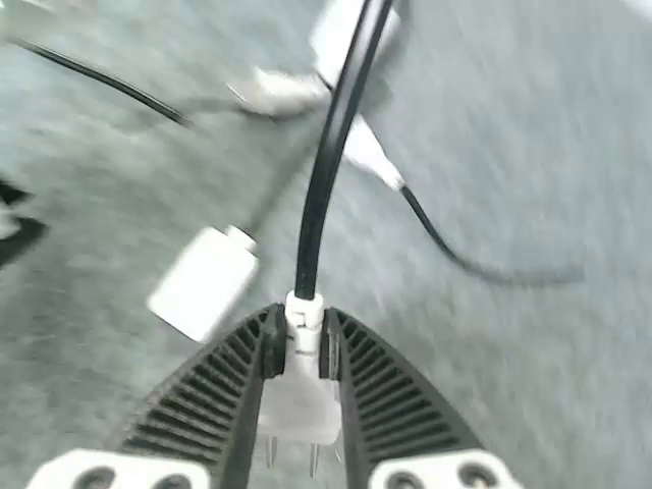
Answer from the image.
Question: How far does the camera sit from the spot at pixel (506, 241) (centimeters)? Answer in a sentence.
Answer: The camera sees the spot at pixel (506, 241) at a depth of 27.8 cm.

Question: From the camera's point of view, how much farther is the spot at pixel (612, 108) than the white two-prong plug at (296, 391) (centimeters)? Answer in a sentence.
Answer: With the white two-prong plug at (296, 391) set to zero depth, the spot at pixel (612, 108) sits at 19.4 cm.

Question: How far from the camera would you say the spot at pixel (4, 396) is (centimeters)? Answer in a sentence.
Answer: The range from the camera to the spot at pixel (4, 396) is 20.8 cm.

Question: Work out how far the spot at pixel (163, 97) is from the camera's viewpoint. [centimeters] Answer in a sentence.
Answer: The spot at pixel (163, 97) appears at a camera distance of 25.8 cm.

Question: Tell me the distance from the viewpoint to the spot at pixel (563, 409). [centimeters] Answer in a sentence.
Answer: In this image, the depth of the spot at pixel (563, 409) is roughly 25.8 cm.

